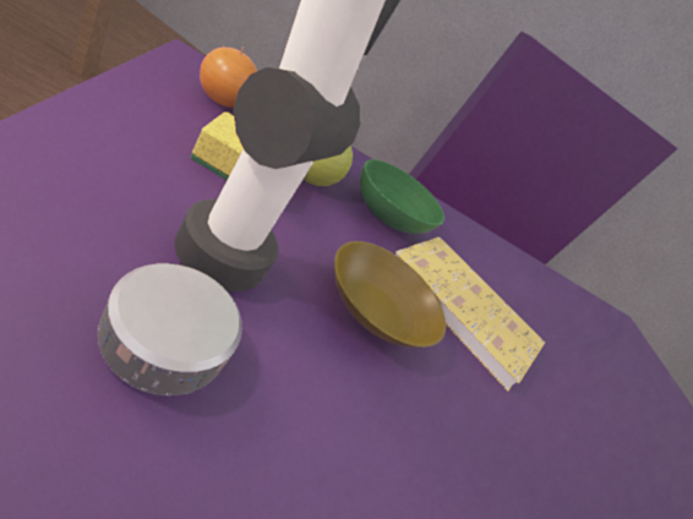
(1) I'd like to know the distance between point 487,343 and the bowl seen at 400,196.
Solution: 26.7 cm
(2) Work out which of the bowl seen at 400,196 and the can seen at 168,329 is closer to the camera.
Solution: The can
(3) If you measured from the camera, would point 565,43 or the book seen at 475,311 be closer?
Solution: The book seen at 475,311
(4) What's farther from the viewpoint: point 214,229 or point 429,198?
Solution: Point 429,198
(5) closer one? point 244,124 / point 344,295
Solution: Point 244,124
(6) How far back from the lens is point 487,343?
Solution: 50.6 cm
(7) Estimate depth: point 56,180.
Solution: 34.2 cm
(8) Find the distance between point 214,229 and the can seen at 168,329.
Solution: 10.5 cm
